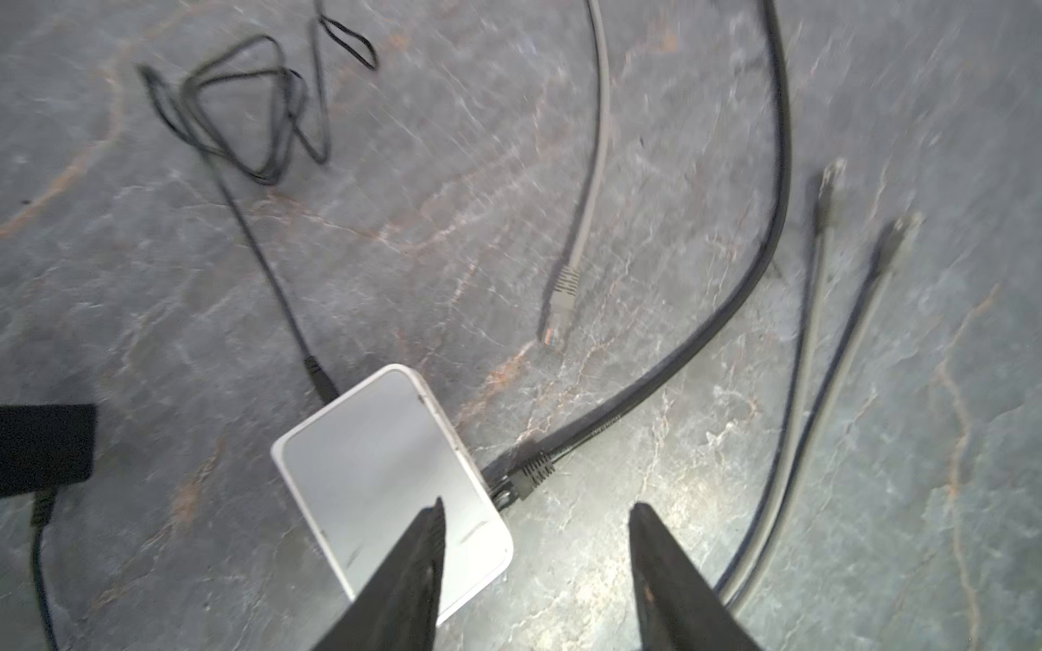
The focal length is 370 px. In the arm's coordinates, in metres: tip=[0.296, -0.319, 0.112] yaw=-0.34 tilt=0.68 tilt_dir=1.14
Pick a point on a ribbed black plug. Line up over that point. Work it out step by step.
Ribbed black plug: pixel (529, 476)
Spot straight below the gripper: (511, 471)
Error right in the image ≈ 0.010 m
Error up in the image ≈ -0.003 m
Image right, in the arm's axes = (cos(yaw), sin(yaw)) = (cos(-0.34), sin(-0.34)) = (0.943, -0.333)
Image up, in the arm's axes = (-sin(yaw), cos(yaw)) = (0.333, 0.943)
Move = error right × image right + error up × image up = 0.010 × (0.943, -0.333) + (-0.003) × (0.333, 0.943) = (0.008, -0.006) m
Goal = tip + move = (0.296, -0.319) + (0.008, -0.006) = (0.304, -0.325) m
Distance to move = √(0.008² + (-0.006)²) = 0.010 m
Lined up before moving (within 0.02 m)? 0.010 < 0.02, so yes
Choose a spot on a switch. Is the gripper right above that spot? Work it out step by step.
Switch: pixel (388, 479)
Spot straight below the gripper: (511, 471)
Error right in the image ≈ -0.057 m
Error up in the image ≈ -0.001 m
Image right, in the arm's axes = (cos(yaw), sin(yaw)) = (cos(-0.34), sin(-0.34)) = (0.943, -0.333)
Image up, in the arm's axes = (-sin(yaw), cos(yaw)) = (0.333, 0.943)
Move = error right × image right + error up × image up = -0.057 × (0.943, -0.333) + (-0.001) × (0.333, 0.943) = (-0.054, 0.018) m
Goal = tip + move = (0.296, -0.319) + (-0.054, 0.018) = (0.242, -0.301) m
Distance to move = √((-0.054)² + 0.018²) = 0.057 m
Lined up (within 0.02 m)? 0.057 ≥ 0.02, so no
